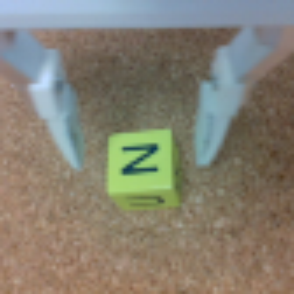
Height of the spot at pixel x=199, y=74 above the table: 0.000 meters
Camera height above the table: 0.210 meters
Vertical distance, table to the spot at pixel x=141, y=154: 0.036 meters
